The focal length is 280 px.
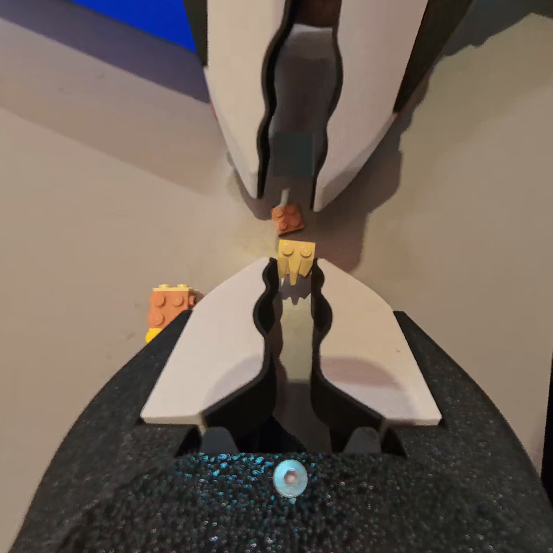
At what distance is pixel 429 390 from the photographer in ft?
0.212

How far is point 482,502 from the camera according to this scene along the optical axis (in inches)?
1.78

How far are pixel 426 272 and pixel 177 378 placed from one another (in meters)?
0.141

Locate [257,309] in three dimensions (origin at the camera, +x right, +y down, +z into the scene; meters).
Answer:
(-0.006, 0.012, 0.094)

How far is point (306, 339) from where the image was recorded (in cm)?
15.0

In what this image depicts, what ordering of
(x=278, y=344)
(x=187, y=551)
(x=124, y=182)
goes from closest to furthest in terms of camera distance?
(x=187, y=551), (x=278, y=344), (x=124, y=182)

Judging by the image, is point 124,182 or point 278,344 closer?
point 278,344

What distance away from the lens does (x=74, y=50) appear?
194 mm

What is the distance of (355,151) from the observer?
118mm

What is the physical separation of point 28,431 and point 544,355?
0.272 m

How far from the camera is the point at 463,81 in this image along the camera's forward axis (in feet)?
0.586

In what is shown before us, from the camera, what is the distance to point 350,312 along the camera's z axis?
0.091 m

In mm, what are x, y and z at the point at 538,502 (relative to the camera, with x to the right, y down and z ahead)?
(46, 40, 45)

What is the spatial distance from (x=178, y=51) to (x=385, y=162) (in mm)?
150

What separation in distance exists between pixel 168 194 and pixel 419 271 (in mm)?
152

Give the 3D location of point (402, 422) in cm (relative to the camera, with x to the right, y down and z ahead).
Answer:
(2.8, 3.2, 5.9)

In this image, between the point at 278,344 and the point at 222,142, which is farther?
the point at 222,142

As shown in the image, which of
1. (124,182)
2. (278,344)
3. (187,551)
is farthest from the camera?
(124,182)

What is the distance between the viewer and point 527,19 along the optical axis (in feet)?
0.610

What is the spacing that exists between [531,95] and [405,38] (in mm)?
151

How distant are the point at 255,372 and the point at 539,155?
216mm

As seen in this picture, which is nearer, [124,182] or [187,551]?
[187,551]

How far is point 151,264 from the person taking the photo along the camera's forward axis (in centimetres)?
16.3
